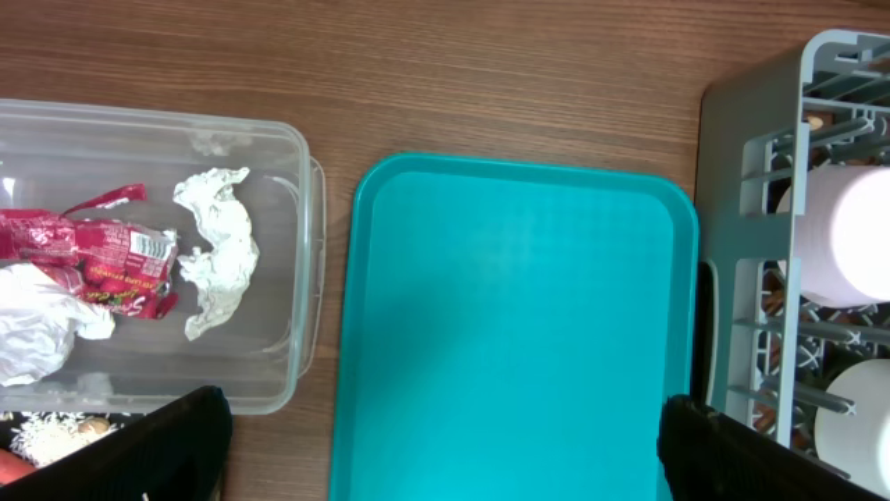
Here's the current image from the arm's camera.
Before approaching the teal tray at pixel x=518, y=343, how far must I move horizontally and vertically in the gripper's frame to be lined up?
The alignment correction needed for the teal tray at pixel x=518, y=343 in the gripper's own frame is 63 millimeters right and 175 millimeters down.

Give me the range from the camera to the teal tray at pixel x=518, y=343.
Relative to the camera, the teal tray sits at a depth of 399 millimeters.

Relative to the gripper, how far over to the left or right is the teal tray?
In the left-right direction, the teal tray is displaced from the claw by 63 millimeters right.

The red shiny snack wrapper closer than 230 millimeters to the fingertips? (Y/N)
N

